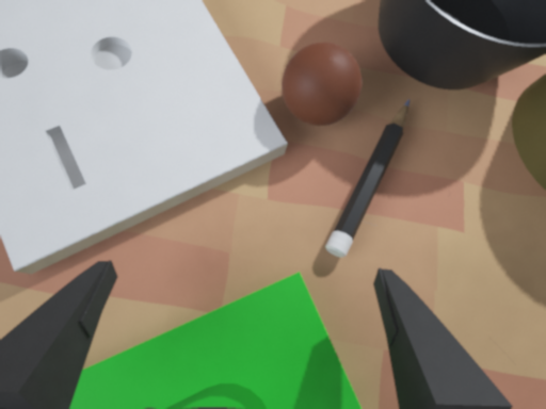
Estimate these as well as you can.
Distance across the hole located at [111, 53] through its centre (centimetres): 2.0
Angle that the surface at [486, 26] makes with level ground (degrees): 0
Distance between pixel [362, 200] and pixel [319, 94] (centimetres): 5.5
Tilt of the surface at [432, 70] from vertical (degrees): 17
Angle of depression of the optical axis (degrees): 73
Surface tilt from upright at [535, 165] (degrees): 0
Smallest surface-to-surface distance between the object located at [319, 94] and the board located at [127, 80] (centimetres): 1.0
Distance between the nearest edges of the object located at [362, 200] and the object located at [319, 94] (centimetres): 2.3
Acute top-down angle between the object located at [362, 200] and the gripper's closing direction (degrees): 63
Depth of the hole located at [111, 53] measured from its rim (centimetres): 0.6
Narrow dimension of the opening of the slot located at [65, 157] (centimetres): 0.7
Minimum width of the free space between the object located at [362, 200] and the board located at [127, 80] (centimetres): 4.0
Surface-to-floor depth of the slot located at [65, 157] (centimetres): 0.5
